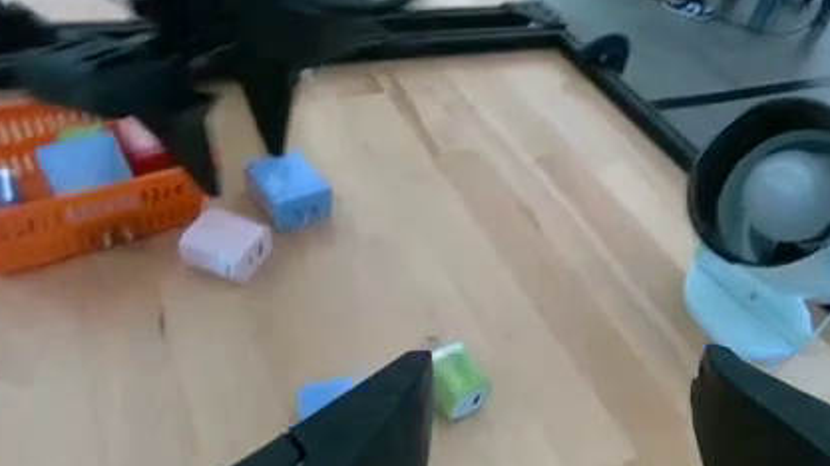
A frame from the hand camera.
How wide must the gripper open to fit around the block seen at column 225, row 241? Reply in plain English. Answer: The real-world width of the block seen at column 225, row 241 is close to 5.3 centimetres.
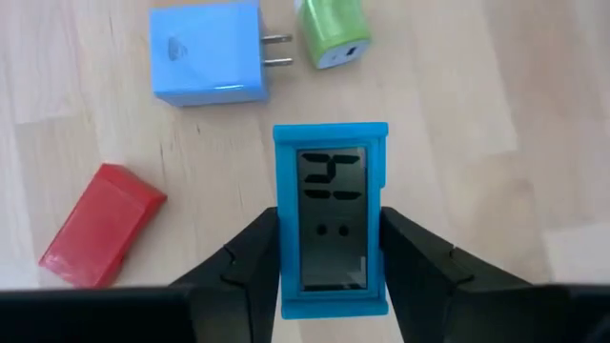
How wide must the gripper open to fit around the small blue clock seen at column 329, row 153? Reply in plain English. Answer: The real-world width of the small blue clock seen at column 329, row 153 is close to 3.0 centimetres.
